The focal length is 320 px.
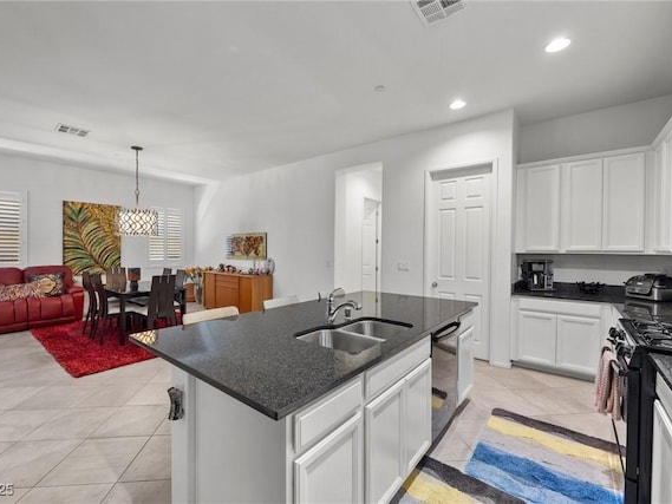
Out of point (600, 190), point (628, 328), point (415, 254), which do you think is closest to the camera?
point (628, 328)

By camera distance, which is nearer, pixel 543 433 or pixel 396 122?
pixel 543 433

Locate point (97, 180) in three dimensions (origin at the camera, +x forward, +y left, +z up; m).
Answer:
(6.03, 4.63, 1.40)

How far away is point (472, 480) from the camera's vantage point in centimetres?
183

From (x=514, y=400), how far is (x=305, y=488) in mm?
2443

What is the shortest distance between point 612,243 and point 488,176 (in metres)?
1.32

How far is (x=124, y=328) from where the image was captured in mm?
3964

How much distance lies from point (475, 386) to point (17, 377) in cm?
447

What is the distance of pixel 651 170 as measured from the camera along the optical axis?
119 inches

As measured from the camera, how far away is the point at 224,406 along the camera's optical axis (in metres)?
1.23

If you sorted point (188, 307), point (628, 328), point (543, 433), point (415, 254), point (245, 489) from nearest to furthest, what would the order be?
point (245, 489) < point (628, 328) < point (543, 433) < point (415, 254) < point (188, 307)

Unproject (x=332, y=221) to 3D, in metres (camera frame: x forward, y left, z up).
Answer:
(5.11, 0.07, 0.49)

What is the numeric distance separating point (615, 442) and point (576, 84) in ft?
9.53

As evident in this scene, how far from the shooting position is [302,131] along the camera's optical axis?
163 inches

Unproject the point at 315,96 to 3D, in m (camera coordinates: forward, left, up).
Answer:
(3.18, 0.21, 1.55)

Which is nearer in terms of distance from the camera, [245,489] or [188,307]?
[245,489]

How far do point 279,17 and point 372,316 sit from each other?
2054 mm

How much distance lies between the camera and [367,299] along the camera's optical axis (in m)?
2.85

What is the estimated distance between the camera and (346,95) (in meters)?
3.16

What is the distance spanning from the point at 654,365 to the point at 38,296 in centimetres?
679

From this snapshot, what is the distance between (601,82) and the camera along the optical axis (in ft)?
9.65

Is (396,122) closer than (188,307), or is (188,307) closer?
(396,122)

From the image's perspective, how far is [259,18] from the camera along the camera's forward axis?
2078 mm
